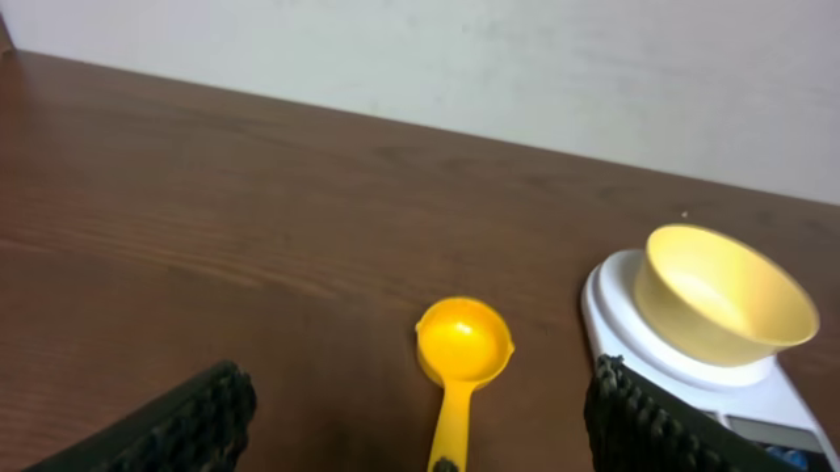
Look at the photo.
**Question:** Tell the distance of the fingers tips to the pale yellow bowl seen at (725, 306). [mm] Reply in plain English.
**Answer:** I estimate 358 mm.

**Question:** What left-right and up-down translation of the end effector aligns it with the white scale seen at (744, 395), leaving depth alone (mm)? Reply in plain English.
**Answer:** The move is 232 mm right and 165 mm down.

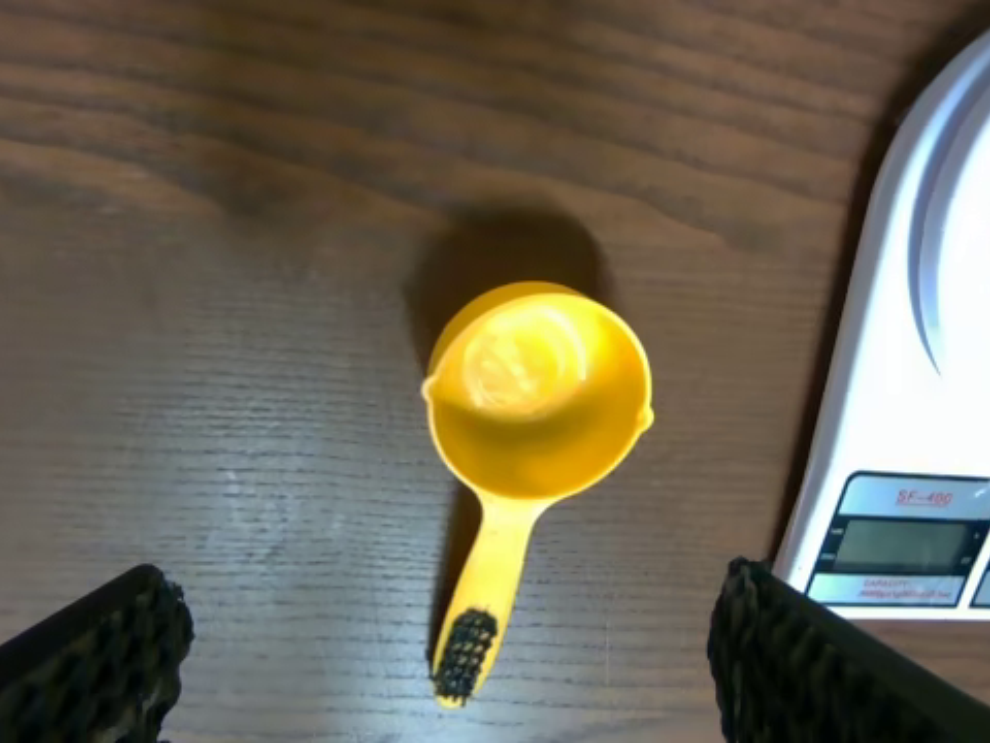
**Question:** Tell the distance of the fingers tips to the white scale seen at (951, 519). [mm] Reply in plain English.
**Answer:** I estimate 231 mm.

